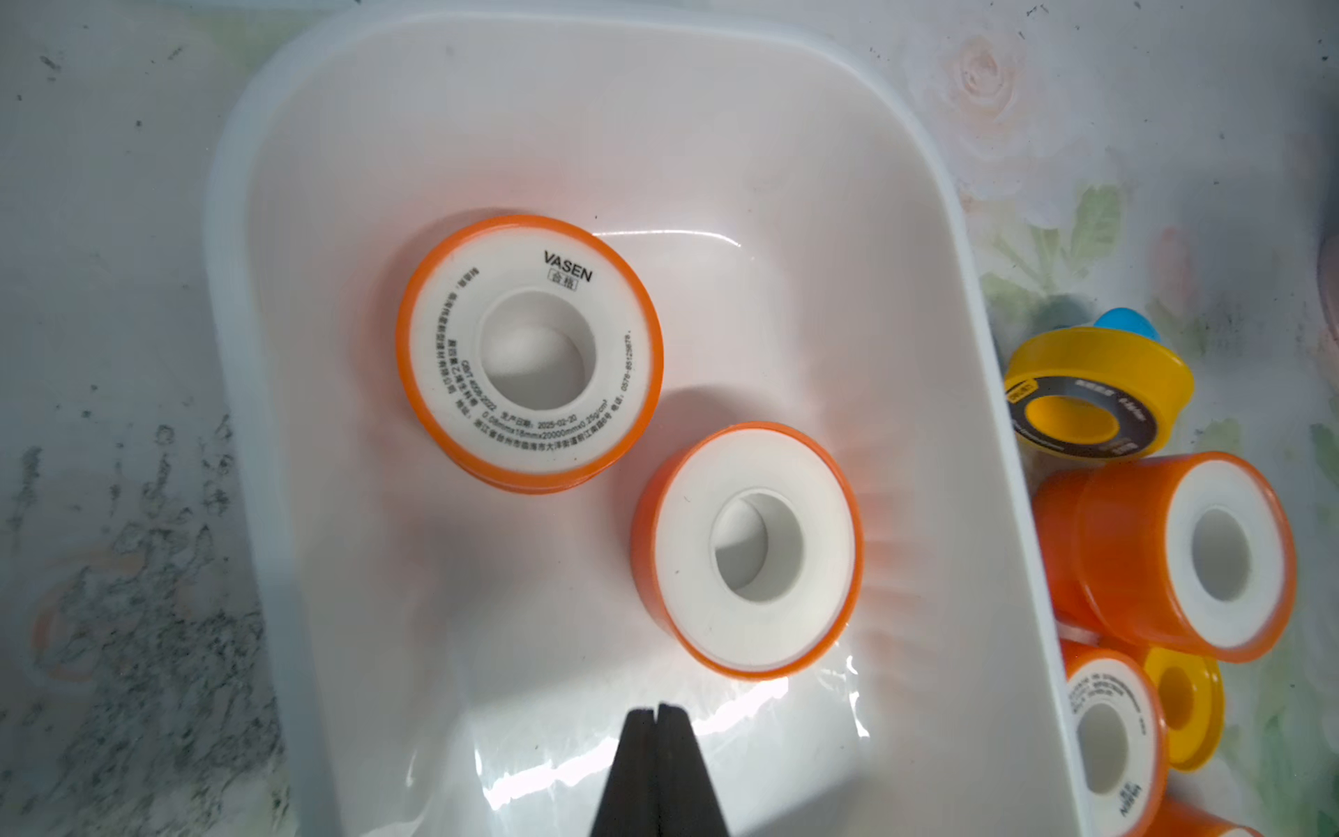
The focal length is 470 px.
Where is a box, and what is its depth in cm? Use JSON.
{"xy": [580, 130], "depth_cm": 11.6}
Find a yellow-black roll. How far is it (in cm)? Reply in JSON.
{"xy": [1101, 354], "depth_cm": 17.4}
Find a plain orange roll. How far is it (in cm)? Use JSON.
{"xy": [682, 551], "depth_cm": 13.2}
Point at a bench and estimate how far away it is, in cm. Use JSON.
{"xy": [108, 363], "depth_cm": 12.1}
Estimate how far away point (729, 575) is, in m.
0.156
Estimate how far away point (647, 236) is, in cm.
16.0
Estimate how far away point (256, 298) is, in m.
0.079
